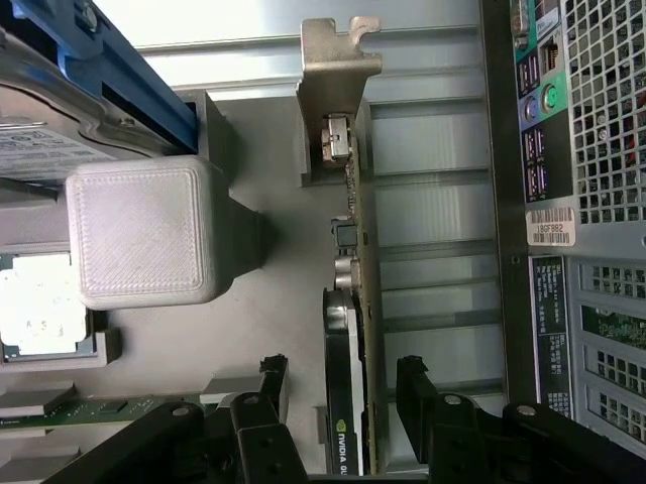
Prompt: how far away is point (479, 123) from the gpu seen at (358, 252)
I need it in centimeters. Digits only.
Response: 13.0

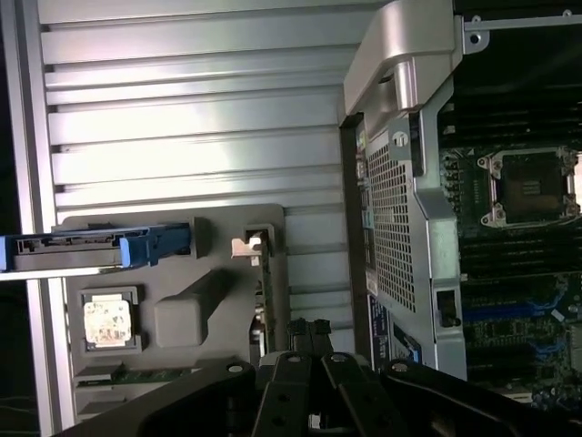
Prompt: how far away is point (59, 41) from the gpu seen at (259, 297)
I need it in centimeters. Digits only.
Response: 32.4

